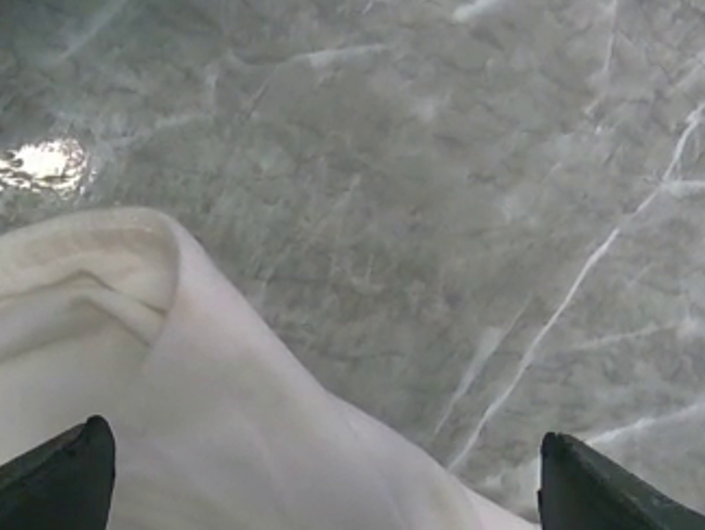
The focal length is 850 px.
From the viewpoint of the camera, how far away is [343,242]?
22.1 centimetres

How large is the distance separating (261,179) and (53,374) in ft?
0.223

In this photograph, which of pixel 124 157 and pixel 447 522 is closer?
pixel 124 157

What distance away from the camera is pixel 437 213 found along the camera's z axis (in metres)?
0.231

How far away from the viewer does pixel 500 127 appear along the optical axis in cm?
23.8

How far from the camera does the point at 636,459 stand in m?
0.258

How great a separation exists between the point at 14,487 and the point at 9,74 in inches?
4.46

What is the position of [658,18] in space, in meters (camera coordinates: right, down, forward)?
(0.091, -0.073, 0.258)

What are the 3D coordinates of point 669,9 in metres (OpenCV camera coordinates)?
(0.095, -0.076, 0.260)

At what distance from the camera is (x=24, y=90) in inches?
7.57

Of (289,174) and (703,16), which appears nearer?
(289,174)

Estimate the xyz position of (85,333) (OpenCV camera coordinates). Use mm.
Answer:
(-62, 16, 197)

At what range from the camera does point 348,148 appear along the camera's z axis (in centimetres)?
22.1

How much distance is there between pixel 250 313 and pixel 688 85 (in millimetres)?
163

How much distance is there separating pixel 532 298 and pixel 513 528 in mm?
66

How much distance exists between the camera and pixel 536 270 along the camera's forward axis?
24.3 cm

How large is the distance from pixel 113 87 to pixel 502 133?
0.104 metres

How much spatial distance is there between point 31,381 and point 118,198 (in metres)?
0.046

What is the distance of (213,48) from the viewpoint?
0.683 feet

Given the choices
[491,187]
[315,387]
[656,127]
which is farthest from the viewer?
[656,127]

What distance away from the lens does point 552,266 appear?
245 mm

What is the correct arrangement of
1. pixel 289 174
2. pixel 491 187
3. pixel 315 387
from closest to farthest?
pixel 315 387, pixel 289 174, pixel 491 187
